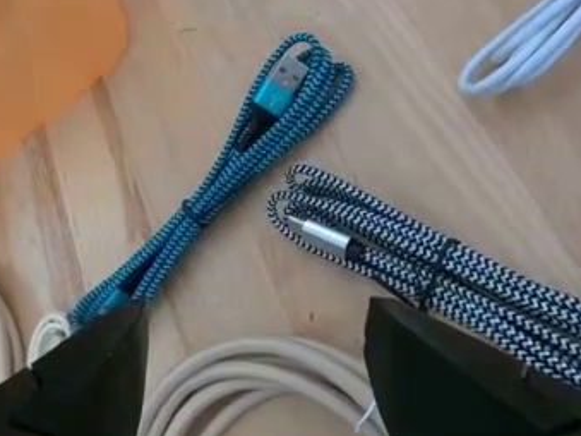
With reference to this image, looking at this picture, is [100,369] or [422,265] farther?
[422,265]

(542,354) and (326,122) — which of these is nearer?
(542,354)

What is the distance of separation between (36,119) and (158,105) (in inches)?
3.33

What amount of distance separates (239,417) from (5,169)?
0.210 m

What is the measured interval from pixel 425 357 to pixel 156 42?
24.3 centimetres

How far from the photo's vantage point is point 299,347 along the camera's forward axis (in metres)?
0.197

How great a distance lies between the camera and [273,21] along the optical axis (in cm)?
25.3

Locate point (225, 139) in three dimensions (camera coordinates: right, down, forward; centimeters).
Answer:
(-3.0, -3.5, 24.9)

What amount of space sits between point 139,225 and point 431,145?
0.441 feet

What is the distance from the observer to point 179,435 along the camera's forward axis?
21.6 centimetres

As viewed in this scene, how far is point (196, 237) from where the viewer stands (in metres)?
0.236

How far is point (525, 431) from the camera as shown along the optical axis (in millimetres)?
66

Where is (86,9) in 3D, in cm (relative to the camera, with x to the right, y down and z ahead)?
(-9.8, -10.1, 25.6)

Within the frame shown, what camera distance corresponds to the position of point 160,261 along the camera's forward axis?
0.767 feet

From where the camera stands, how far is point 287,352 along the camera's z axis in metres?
0.199

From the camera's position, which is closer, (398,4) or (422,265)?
(422,265)

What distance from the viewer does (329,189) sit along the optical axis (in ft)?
0.692
